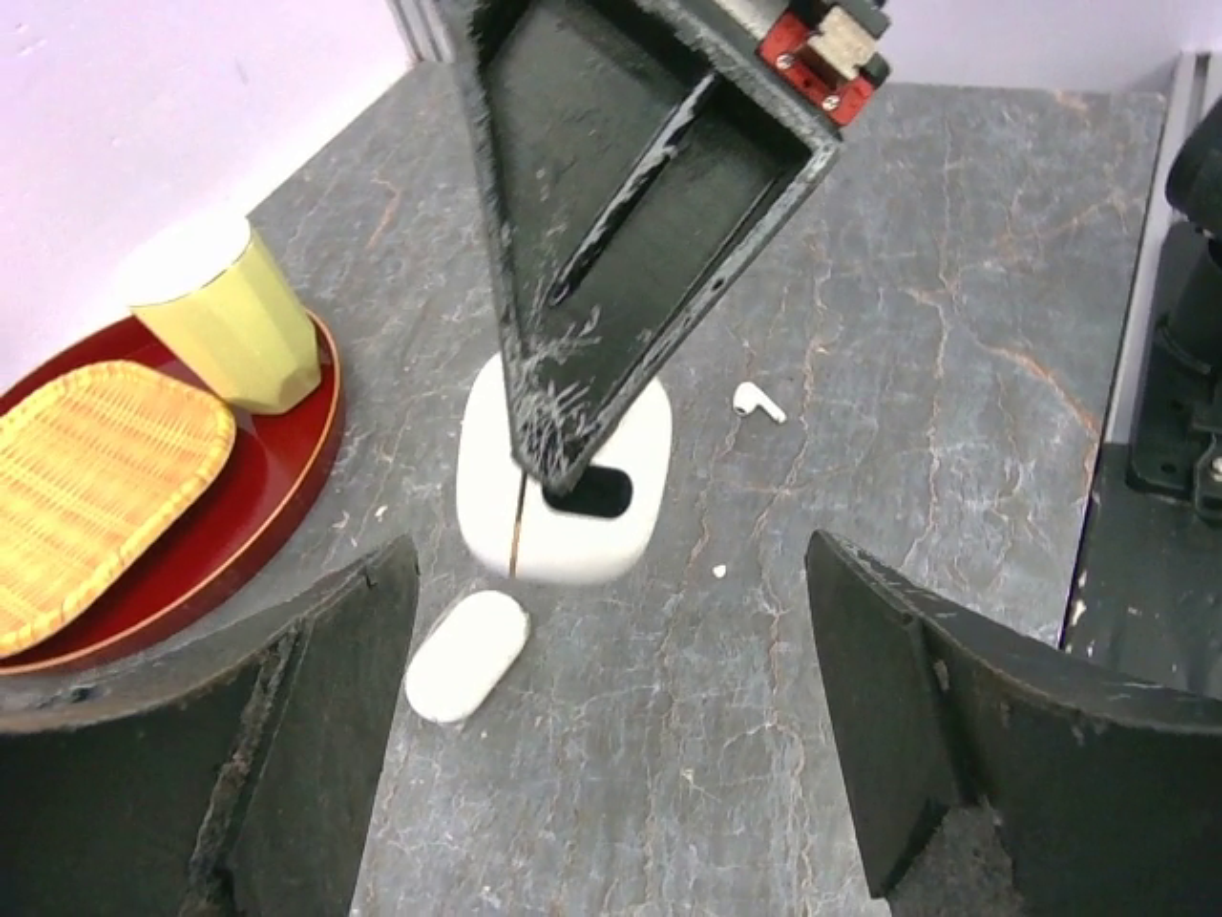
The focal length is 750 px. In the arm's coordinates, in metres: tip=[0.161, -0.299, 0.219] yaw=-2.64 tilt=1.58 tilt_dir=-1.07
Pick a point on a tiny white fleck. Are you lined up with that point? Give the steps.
Tiny white fleck: pixel (720, 570)
Where the gripper would land if lowered vertically: (724, 826)
Gap right in the picture ≈ 0.008 m
Gap up in the picture ≈ 0.117 m
Picture right, in the arm's axes = (cos(yaw), sin(yaw)) = (cos(-2.64), sin(-2.64)) = (-0.877, -0.481)
Picture up, in the arm's axes = (-sin(yaw), cos(yaw)) = (0.481, -0.877)
Move = gap right × picture right + gap up × picture up = 0.008 × (-0.877, -0.481) + 0.117 × (0.481, -0.877) = (0.049, -0.106) m
New position = tip + move = (0.161, -0.299) + (0.049, -0.106) = (0.210, -0.405) m
Distance to move = √(0.049² + (-0.106)²) = 0.117 m
Lined up (within 0.02 m)? 0.117 ≥ 0.02, so no
